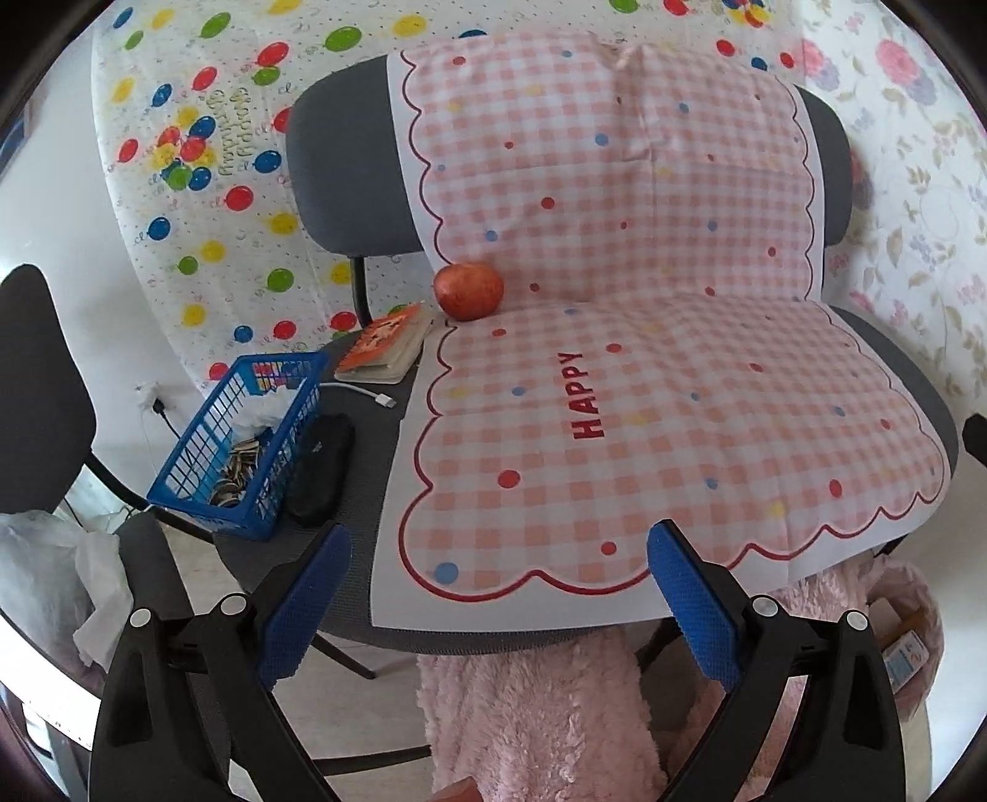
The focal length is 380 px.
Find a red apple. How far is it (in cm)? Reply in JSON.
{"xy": [469, 290], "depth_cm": 40.5}
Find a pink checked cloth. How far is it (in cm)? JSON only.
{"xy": [648, 401], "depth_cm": 28.3}
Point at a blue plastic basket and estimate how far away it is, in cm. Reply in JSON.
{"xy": [247, 437], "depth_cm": 27.6}
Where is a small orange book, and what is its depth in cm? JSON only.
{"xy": [385, 345], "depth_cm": 35.7}
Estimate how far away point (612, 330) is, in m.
0.364
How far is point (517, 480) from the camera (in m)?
0.257
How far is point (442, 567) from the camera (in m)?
0.220
